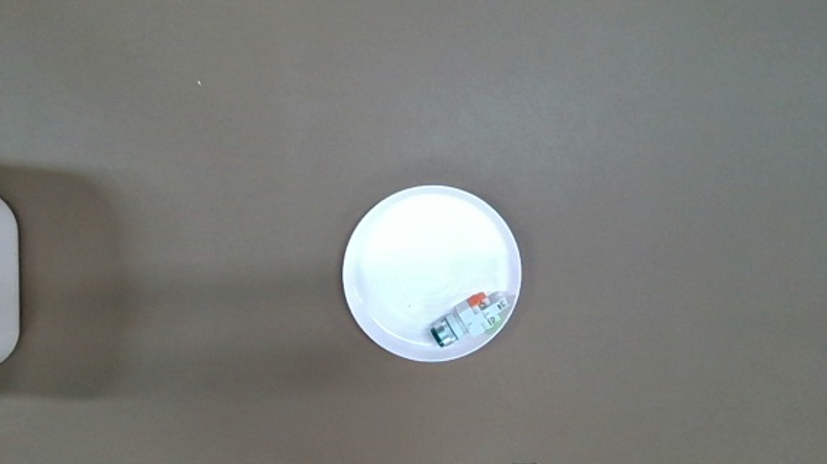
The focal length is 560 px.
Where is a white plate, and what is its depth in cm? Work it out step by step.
Location: (433, 247)
Edges: (343, 274), (520, 274)
Apparent size = 520 - 343 = 177 px
Actual size ~ 18.4 cm
Distance from the camera = focal length * actual size / apparent size = 560 * 18.4 / 177 = 58.2 cm
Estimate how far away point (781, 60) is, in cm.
55.6
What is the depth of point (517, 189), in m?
0.583
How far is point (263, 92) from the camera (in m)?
0.579
